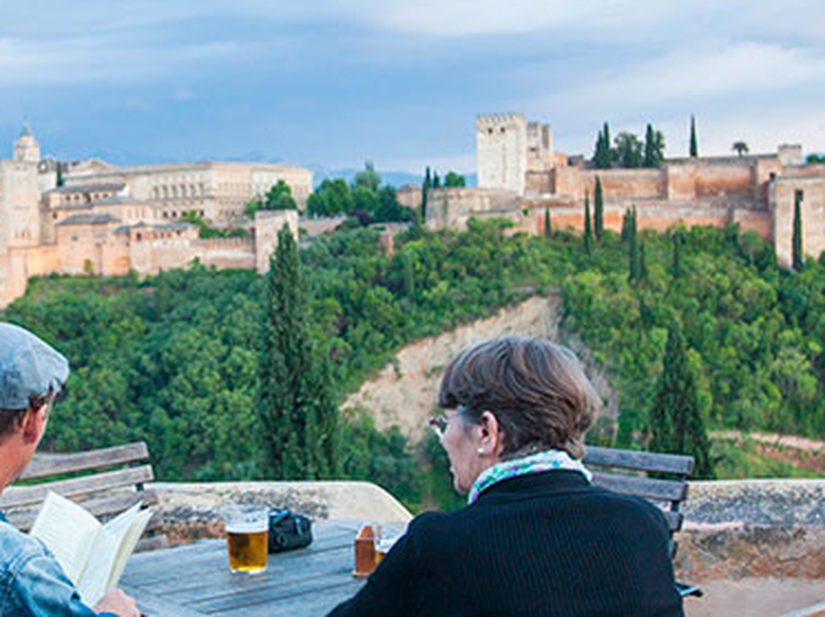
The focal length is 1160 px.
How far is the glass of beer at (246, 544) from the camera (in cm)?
245.7
